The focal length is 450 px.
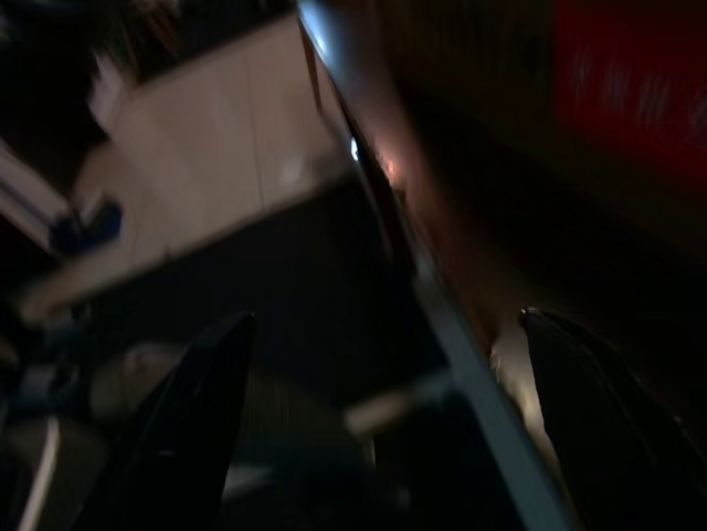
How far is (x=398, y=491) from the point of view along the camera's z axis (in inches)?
34.67

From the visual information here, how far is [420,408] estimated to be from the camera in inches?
37.92

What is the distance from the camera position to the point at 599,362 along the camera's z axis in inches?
3.17

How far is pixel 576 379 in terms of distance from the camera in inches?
3.32

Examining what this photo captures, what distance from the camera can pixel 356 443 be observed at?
655 mm

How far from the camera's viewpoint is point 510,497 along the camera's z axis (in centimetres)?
82.4

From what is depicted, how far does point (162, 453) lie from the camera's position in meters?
0.068

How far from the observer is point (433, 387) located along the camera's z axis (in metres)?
0.983
